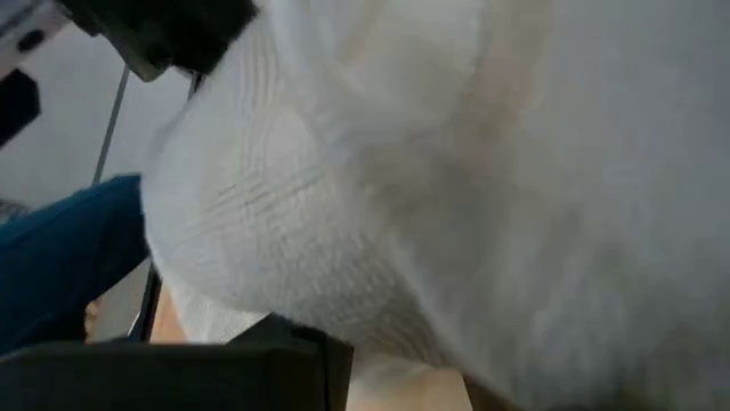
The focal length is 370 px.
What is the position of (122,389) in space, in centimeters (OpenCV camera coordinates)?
(-2.3, 1.7, 3.4)

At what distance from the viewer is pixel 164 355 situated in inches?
1.34

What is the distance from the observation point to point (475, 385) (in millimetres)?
80

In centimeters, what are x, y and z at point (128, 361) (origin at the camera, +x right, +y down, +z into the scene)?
(-2.2, 1.4, 3.4)

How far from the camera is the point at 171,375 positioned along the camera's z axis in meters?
0.034

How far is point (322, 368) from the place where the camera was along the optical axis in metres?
0.055

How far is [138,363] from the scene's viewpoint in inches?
1.32

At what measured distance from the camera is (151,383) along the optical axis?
0.034 meters

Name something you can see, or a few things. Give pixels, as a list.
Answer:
- towel [434,195]

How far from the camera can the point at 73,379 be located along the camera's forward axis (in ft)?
0.111

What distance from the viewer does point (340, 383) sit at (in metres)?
0.074
